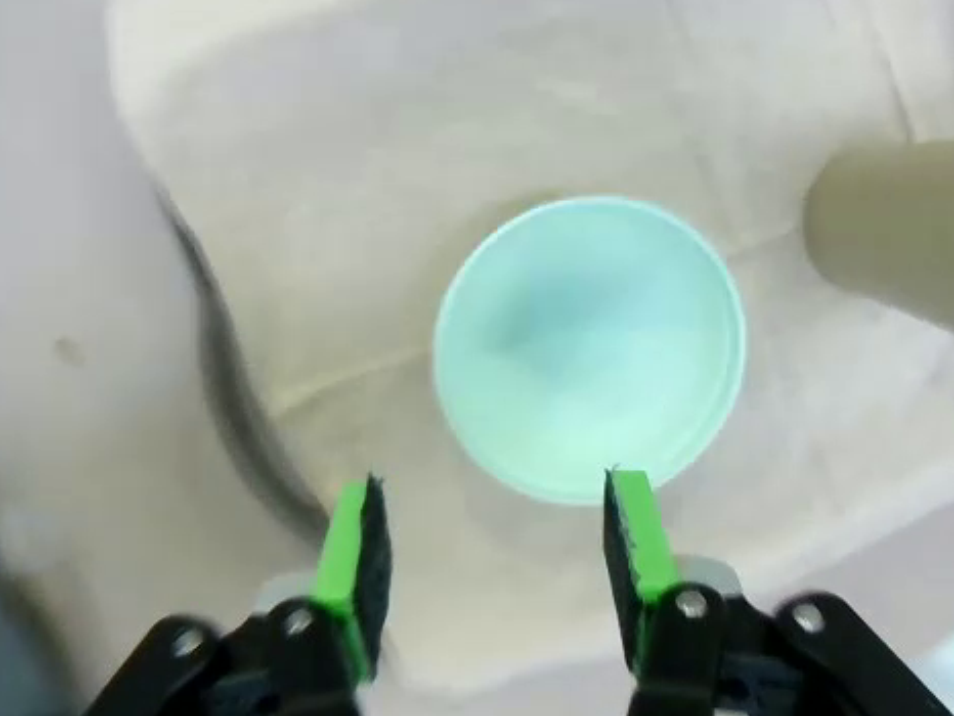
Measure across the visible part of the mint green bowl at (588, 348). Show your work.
True size ≈ 11.4 cm
Edge pixels: (437, 397), (739, 300)
Size in pixels = √((739 − 437)² + (397 − 300)²) = 317 px
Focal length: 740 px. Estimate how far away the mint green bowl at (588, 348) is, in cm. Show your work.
Distance from the camera = focal length × true size ÷ size in pixels = 740 × 11.4 ÷ 317 = 26.6 cm
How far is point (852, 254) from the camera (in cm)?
28.2
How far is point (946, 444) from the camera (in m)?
0.346
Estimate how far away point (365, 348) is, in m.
0.291
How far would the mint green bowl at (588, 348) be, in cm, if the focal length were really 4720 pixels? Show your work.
Distance from the camera = focal length × true size ÷ size in pixels = 4720 × 11.4 ÷ 317 = 169.7 cm
